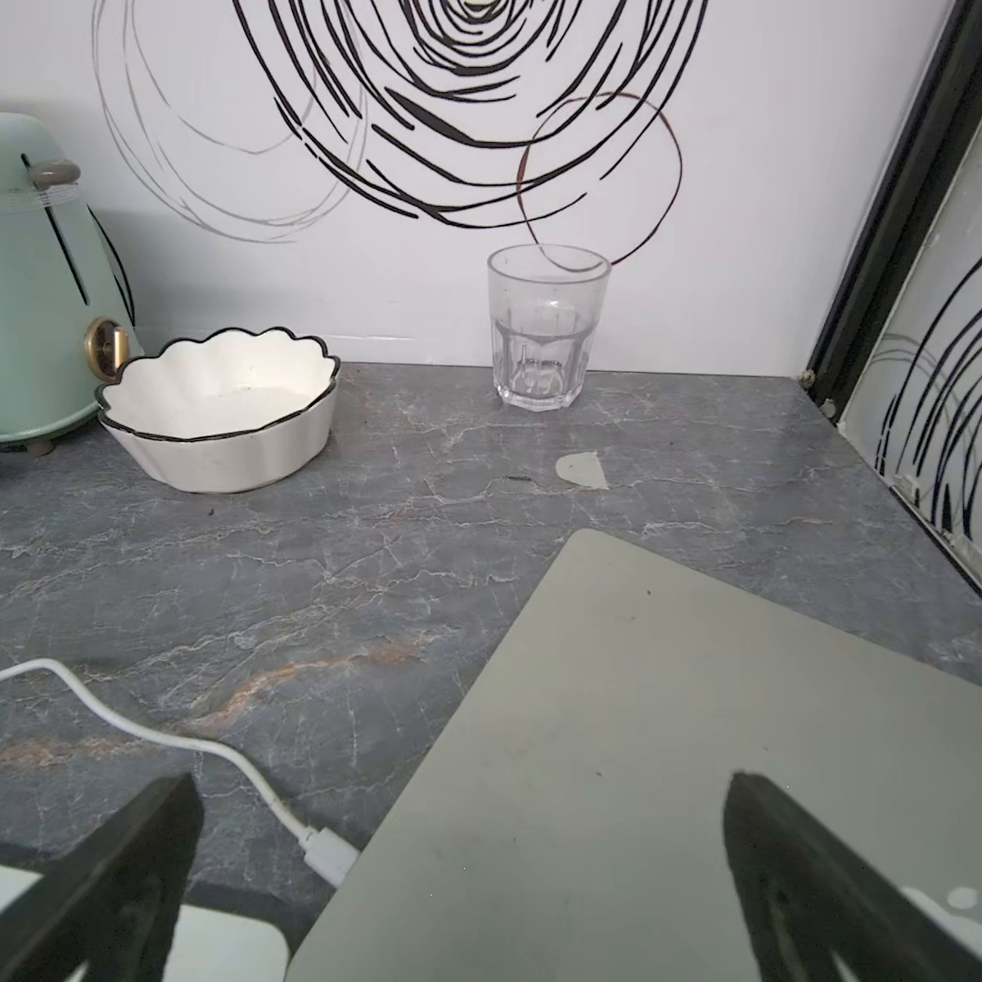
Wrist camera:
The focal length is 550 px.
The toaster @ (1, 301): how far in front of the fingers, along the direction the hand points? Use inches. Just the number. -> 9.8
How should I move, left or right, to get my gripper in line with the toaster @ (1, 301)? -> left
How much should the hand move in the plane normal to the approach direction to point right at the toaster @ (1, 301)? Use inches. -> left by 10.1, up by 1.5
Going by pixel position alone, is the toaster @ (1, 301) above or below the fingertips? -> above
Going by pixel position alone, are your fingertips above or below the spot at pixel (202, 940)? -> above
